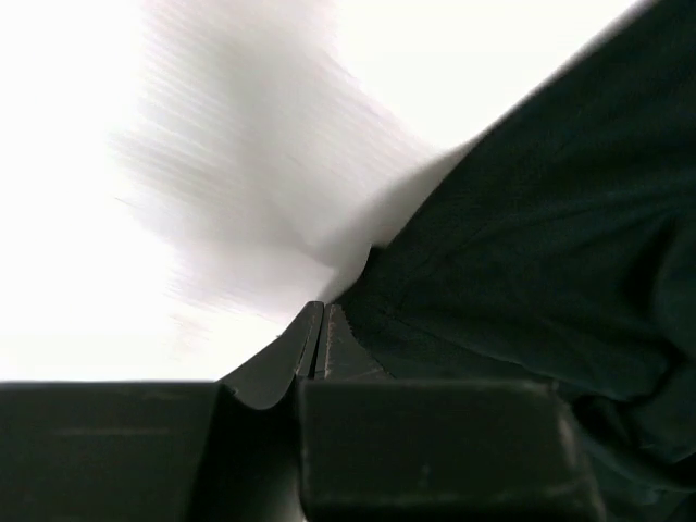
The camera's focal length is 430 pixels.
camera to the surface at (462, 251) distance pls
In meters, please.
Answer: 0.168m
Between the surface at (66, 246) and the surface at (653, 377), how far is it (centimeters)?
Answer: 27.9cm
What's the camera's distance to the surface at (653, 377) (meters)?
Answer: 0.210m
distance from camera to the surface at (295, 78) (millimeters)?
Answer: 129mm
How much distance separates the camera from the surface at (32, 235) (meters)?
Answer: 0.173m
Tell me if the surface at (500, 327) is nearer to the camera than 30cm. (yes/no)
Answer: yes
